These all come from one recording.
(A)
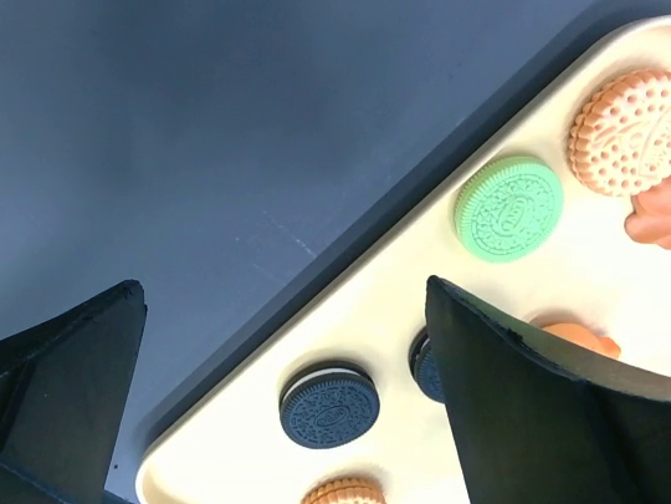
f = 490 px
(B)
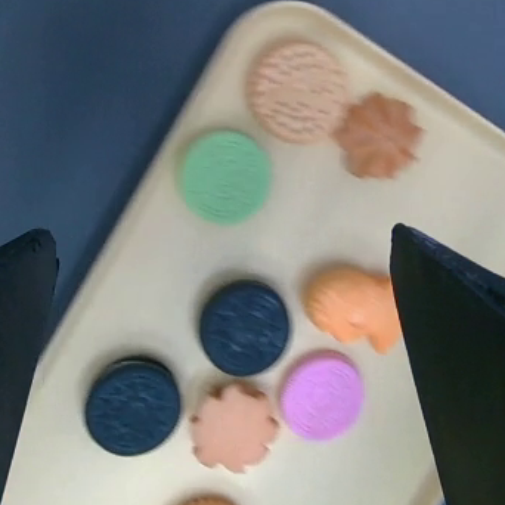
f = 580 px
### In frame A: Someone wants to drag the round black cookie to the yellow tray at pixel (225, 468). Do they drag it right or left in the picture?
left

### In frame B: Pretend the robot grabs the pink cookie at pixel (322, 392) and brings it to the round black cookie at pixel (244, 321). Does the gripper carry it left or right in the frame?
left

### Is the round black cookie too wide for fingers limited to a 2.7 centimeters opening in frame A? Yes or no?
yes

